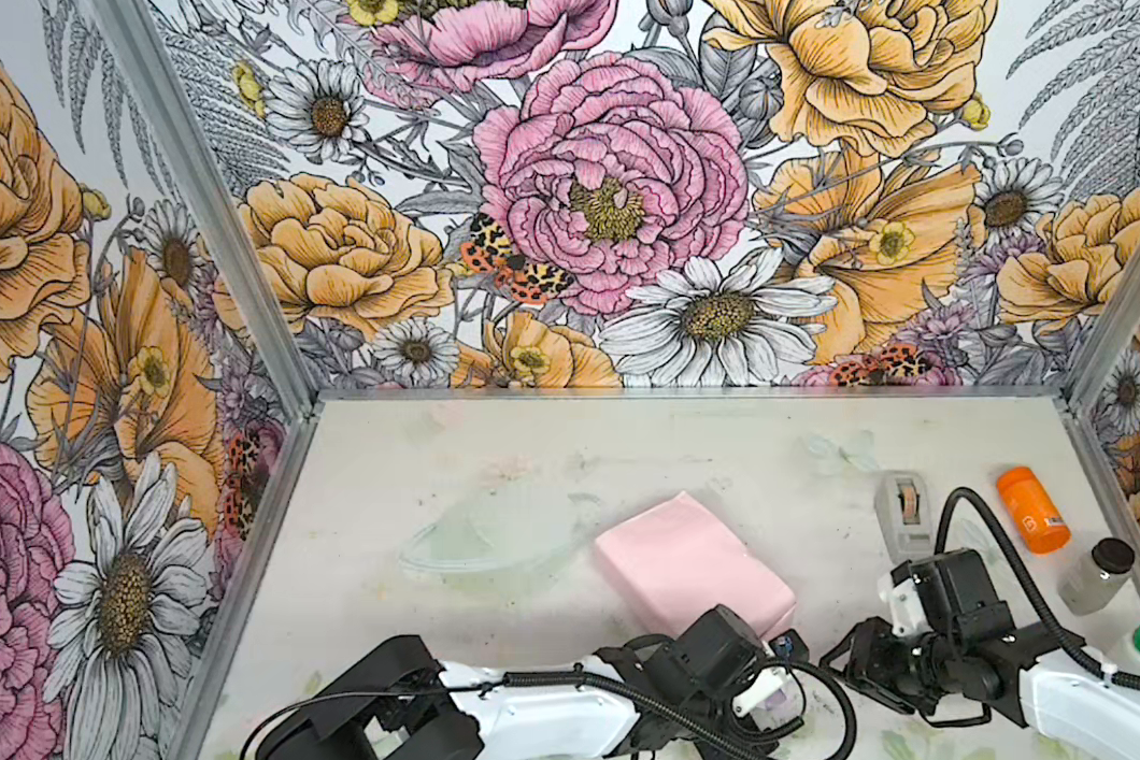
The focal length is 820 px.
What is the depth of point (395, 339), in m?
1.218
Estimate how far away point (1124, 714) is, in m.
0.545
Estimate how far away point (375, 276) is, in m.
1.134
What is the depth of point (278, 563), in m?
1.057
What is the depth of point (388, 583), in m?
1.034
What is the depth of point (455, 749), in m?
0.463
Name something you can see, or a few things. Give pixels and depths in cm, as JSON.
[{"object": "clear bottle black cap", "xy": [1112, 555], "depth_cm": 92.3}, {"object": "orange bottle", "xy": [1042, 528], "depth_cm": 103.2}]
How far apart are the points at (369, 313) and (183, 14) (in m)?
0.416
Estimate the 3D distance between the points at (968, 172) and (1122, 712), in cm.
71.7
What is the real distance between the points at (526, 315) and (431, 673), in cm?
75.9
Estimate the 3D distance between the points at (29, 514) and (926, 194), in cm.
103.3
